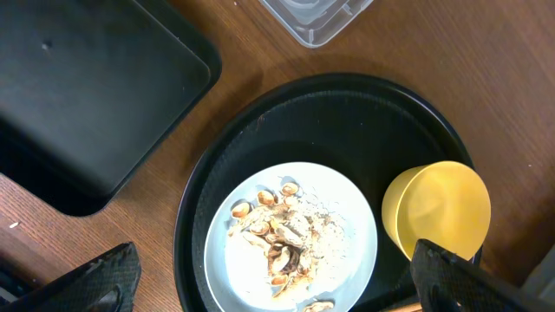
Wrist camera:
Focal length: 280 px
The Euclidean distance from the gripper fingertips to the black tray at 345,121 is 25 cm.
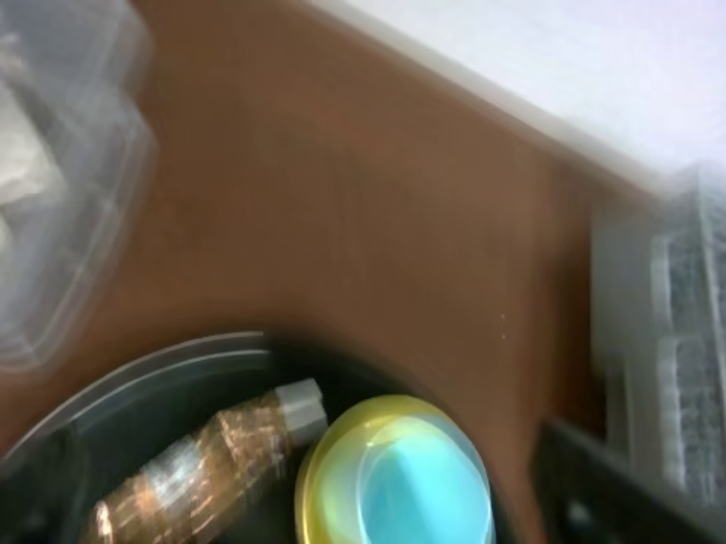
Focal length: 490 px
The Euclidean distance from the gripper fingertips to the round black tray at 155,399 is 22 cm.
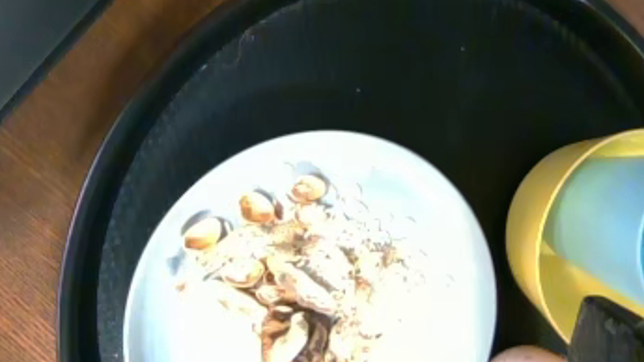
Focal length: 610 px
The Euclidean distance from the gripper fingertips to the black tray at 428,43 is 25 cm.
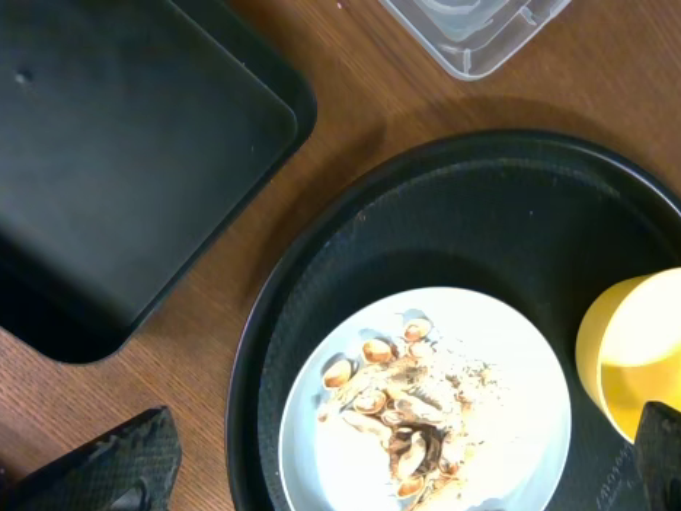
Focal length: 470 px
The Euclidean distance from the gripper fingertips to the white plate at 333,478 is 23 cm.
